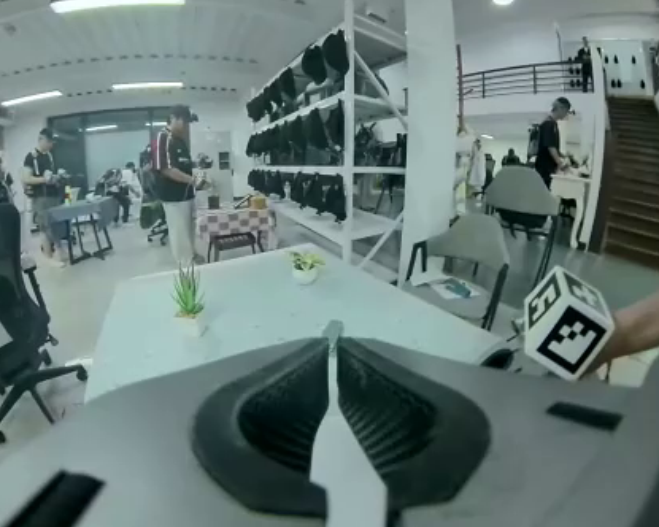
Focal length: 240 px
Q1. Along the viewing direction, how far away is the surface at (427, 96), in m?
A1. 1.168

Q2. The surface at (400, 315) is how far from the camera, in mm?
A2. 494

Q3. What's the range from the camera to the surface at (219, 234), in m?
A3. 1.925

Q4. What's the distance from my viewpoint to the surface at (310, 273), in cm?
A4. 59.3

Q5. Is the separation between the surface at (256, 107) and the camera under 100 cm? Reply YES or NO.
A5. NO

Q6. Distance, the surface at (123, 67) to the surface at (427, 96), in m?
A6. 4.826

